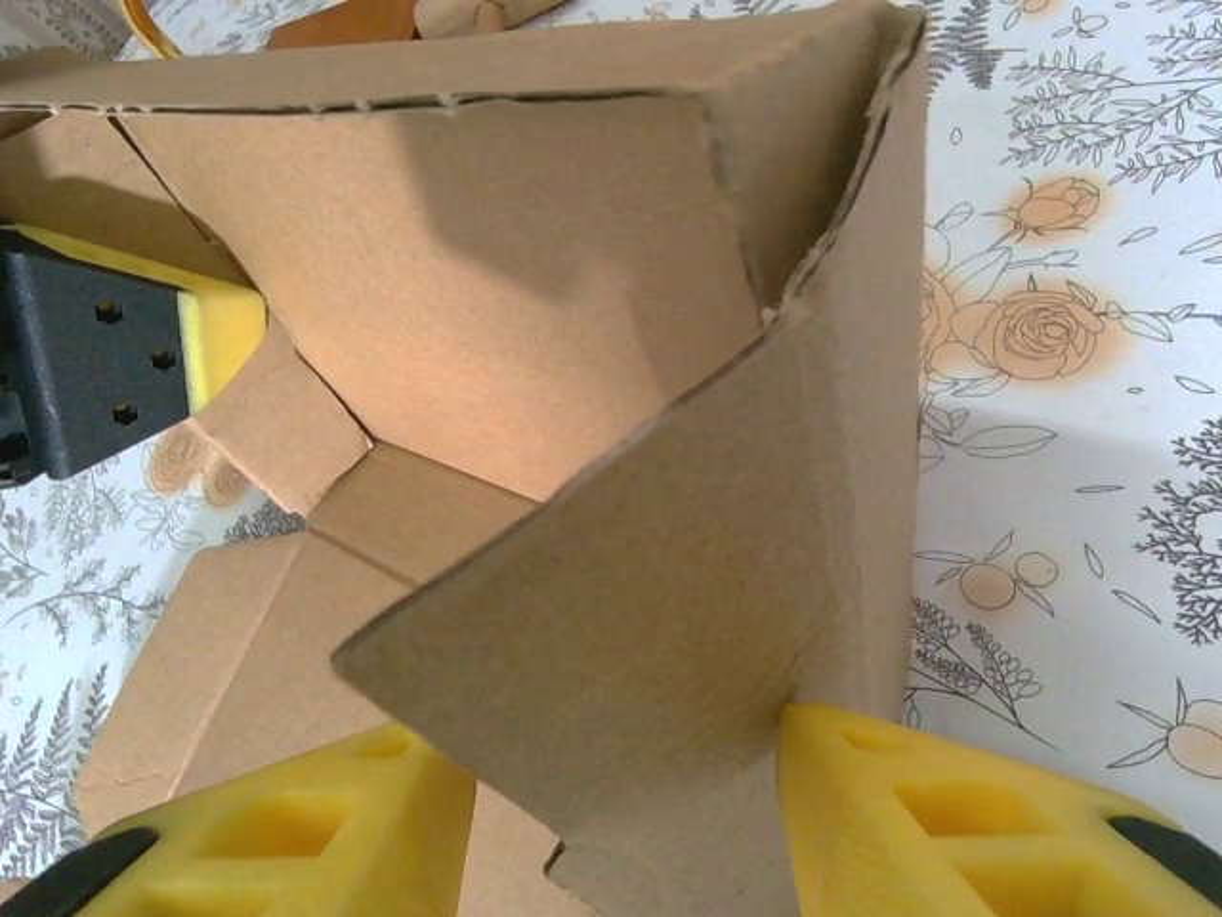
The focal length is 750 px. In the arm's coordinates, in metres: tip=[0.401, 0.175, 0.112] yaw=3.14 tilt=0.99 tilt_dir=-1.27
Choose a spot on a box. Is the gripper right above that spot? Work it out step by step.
Box: at (707, 396)
Going straight down, the gripper lands at: (626, 742)
Gap right in the image ≈ 0.026 m
Gap up in the image ≈ 0.020 m
Image right, in the arm's axes = (cos(yaw), sin(yaw)) = (cos(3.14), sin(3.14)) = (-1.000, 0.002)
Image up, in the arm's axes = (-sin(yaw), cos(yaw)) = (-0.002, -1.000)
Move = gap right * image right + gap up * image up = 0.026 * (-1.000, 0.002) + 0.020 * (-0.002, -1.000) = (-0.026, -0.020) m
Target = tip + move = (0.401, 0.175) + (-0.026, -0.020) = (0.375, 0.155) m
Distance to move = sqrt((-0.026)^2 + (-0.020)^2) = 0.033 m
Lined up (within 0.02 m)? 0.033 >= 0.02, so no
